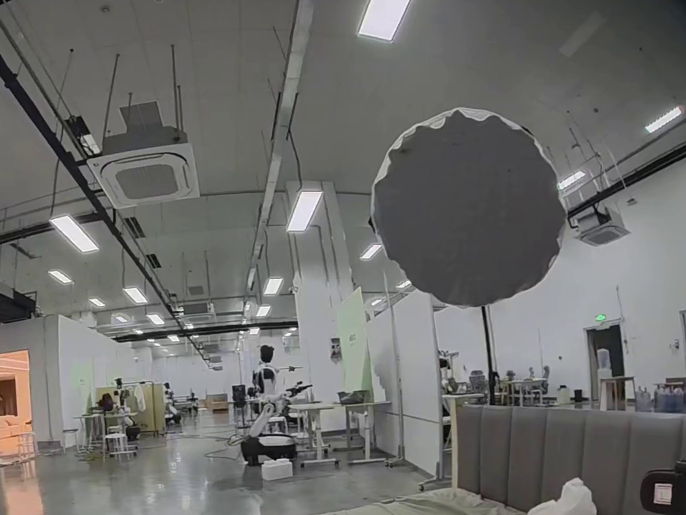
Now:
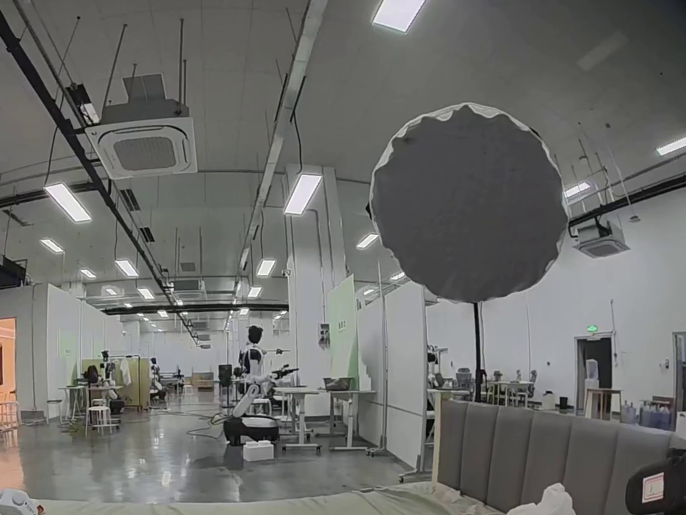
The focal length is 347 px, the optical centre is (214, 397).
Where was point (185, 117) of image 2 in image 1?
[184, 143]
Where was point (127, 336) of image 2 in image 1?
[139, 362]
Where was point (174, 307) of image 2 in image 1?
[184, 331]
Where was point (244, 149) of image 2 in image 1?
[244, 170]
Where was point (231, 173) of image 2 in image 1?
[232, 194]
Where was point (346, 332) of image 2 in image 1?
[357, 345]
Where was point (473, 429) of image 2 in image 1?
[489, 432]
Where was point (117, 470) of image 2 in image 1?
[136, 496]
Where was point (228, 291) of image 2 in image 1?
[237, 312]
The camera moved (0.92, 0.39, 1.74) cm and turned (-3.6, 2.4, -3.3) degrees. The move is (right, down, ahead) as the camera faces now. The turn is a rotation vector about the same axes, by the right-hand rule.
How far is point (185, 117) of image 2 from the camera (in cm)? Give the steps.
In image 1: (184, 143)
Lens distortion: too large to triangulate
Estimated depth ≈ 249.2 cm
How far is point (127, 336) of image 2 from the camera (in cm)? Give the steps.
In image 1: (139, 362)
Lens distortion: small
With the camera's turn undone = (139, 362) rotated by (3.6, -2.4, 3.3) degrees = (126, 335)
Shift in x = 126 - 127 = -1 px, too small to triangulate
Estimated depth ≈ 720.7 cm
